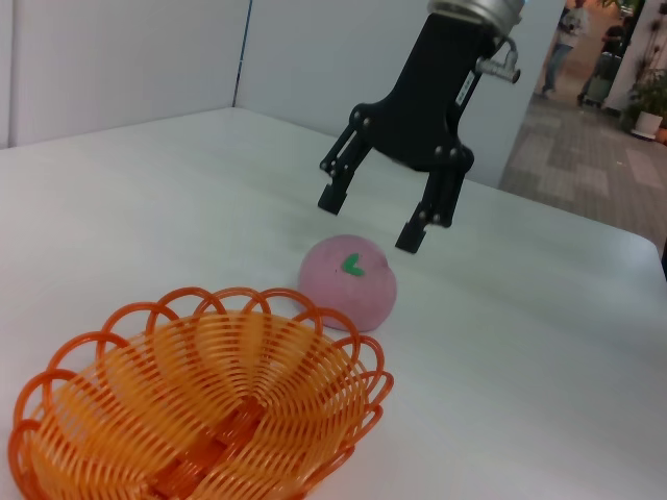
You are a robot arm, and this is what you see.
Input: Is the surface at (46, 242) more in the foreground than the surface at (288, 366)?
Output: no
Input: i need the depth for the surface at (638, 446)
I need it in cm. Leave out the unit.
Output: 35.9
Input: which is deeper the surface at (279, 149) or the surface at (313, 284)
Output: surface at (279, 149)
Input: Is the surface at (307, 30) more in the foreground than the surface at (180, 410)?
Output: no
